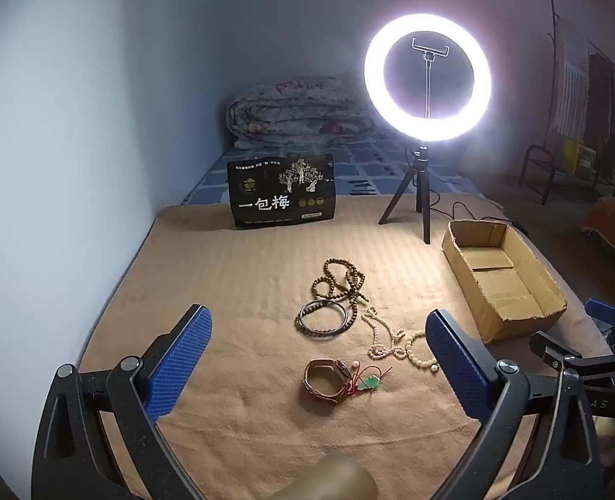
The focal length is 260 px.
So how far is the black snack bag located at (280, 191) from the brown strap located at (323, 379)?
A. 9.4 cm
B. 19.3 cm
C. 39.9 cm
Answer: C.
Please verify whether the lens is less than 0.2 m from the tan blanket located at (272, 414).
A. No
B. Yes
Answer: A.
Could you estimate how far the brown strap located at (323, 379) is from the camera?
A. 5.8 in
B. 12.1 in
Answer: B.
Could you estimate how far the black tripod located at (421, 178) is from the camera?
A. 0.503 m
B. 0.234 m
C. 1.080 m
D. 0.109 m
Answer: A.
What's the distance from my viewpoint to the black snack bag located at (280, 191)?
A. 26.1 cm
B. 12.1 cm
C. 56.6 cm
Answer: C.
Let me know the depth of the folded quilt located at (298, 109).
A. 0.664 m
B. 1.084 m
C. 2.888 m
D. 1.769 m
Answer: B.
